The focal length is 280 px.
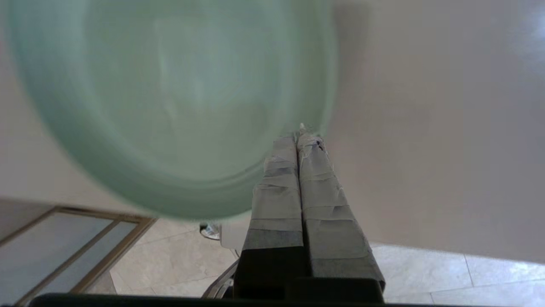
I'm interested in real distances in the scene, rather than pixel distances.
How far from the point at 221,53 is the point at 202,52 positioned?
0.012 m

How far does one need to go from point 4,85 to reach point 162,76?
4.81 inches

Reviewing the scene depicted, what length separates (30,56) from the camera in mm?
171

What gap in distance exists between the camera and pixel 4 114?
209 mm

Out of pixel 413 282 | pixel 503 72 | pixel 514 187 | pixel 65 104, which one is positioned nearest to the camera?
pixel 503 72

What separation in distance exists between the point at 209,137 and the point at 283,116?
0.057 metres

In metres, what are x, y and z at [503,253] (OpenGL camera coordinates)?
(0.147, -0.063, -0.174)

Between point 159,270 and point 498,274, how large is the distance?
5.624ft

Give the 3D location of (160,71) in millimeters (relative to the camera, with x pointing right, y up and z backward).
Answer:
(-77, 57, -184)

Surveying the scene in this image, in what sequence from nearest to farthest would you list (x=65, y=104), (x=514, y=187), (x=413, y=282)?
(x=514, y=187) < (x=65, y=104) < (x=413, y=282)

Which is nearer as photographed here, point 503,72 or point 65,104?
point 503,72

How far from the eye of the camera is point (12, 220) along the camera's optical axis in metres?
1.294

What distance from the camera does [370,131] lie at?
0.158 m

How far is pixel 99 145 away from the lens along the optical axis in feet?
0.647

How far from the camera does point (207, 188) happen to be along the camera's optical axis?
0.665 ft

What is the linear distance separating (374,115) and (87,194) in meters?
0.232

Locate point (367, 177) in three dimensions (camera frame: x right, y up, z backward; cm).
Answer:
(5.8, -1.4, -17.0)

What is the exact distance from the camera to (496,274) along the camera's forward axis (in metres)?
1.265

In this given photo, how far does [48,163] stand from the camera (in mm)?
222

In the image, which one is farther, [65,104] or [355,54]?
[65,104]

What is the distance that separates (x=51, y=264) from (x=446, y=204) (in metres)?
1.512

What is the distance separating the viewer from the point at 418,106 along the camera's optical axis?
14.7 centimetres
